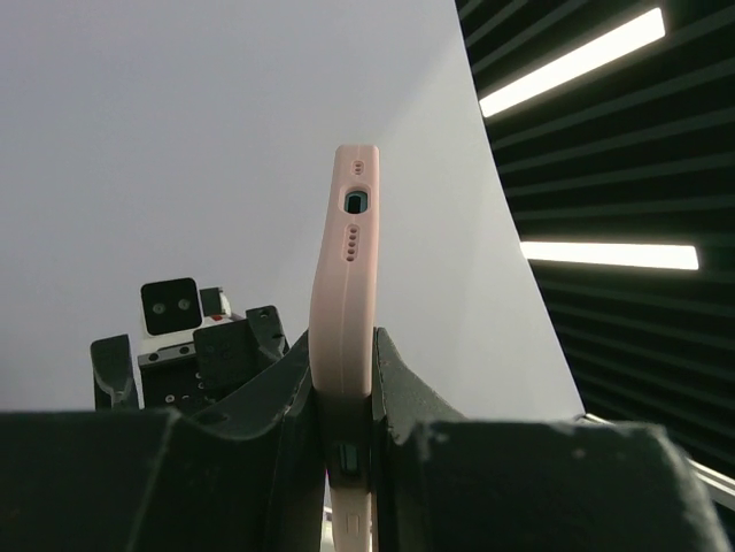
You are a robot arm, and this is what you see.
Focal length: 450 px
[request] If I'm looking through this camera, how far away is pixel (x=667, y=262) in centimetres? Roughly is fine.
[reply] 195 cm
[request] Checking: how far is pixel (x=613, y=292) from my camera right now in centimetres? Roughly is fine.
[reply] 234 cm
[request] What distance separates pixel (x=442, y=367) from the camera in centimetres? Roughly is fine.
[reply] 87 cm
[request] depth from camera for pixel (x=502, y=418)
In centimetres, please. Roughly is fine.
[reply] 91 cm
